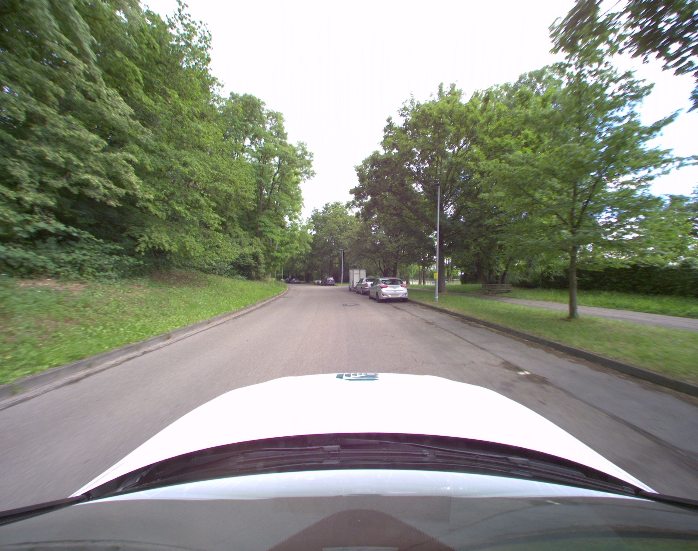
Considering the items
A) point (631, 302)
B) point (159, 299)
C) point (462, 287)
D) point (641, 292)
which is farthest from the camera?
point (462, 287)

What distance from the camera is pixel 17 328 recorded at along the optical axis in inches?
188

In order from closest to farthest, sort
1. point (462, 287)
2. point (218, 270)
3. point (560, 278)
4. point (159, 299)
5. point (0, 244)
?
point (0, 244) < point (159, 299) < point (218, 270) < point (560, 278) < point (462, 287)

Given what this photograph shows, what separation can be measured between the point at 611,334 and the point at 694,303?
9913 millimetres

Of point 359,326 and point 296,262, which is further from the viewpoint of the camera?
point 296,262

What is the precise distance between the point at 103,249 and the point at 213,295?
184 inches

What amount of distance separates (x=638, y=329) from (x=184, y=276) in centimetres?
1780

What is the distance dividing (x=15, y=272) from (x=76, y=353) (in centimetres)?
478

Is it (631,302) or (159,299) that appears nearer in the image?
(159,299)

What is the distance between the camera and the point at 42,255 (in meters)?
7.14

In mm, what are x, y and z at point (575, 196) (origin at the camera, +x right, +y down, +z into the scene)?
(6501, -2245, 7665)

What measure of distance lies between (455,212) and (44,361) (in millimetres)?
18895

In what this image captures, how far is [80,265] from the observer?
806cm

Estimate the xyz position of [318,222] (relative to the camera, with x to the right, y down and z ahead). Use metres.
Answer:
(-6.80, -9.91, 50.88)

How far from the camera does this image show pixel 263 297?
52.5ft

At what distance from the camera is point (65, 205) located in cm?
783

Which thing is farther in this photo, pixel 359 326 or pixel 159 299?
pixel 159 299

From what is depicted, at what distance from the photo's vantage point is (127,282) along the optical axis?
8.90 metres

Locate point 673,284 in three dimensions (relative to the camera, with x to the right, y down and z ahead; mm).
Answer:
(15028, 481, 12270)

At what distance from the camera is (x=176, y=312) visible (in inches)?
305

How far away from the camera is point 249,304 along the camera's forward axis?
42.7ft

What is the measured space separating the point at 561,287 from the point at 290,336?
2193 centimetres

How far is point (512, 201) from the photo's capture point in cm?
891
